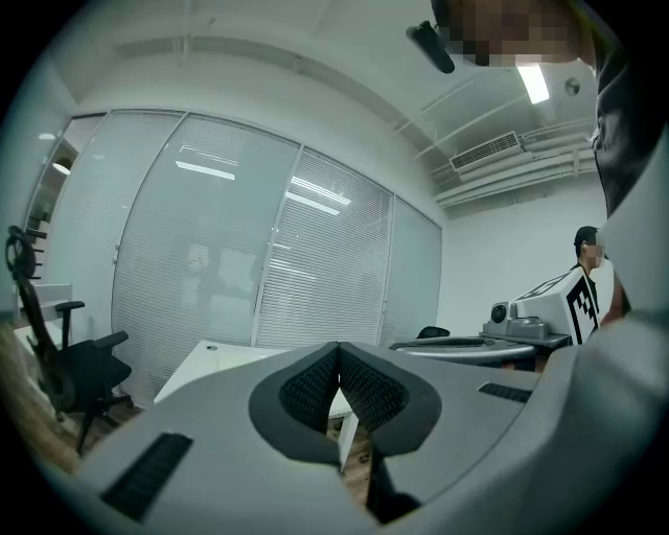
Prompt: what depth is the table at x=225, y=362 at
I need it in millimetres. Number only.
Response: 635

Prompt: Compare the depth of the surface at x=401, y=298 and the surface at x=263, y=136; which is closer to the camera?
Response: surface at x=263, y=136

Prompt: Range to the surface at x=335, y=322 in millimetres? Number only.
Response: 1222

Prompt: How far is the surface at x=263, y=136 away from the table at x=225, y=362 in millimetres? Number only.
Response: 1578

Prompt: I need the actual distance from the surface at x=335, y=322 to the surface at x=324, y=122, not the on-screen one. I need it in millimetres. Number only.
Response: 1885

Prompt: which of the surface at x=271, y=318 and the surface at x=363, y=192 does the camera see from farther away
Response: surface at x=363, y=192

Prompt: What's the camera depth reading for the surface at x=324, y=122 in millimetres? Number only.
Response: 1245

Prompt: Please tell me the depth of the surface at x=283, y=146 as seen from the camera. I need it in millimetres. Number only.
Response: 1070

